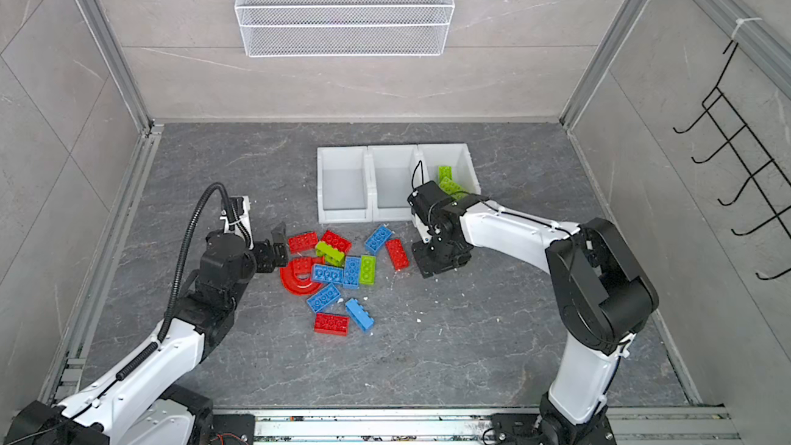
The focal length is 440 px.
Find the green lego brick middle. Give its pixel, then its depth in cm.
(368, 264), 95.9 cm
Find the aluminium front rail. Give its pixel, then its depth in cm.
(652, 440), 76.6 cm
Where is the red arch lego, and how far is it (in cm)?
(297, 277), 92.9 cm
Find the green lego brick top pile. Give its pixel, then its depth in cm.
(333, 255), 94.6 cm
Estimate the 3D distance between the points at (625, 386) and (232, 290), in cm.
72.9
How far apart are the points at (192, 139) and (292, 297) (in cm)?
53.5
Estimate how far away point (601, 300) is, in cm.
49.5
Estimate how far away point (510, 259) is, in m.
0.97
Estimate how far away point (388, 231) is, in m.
0.98
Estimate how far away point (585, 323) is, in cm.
50.8
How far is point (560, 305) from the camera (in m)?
0.54
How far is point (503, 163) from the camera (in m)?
1.15
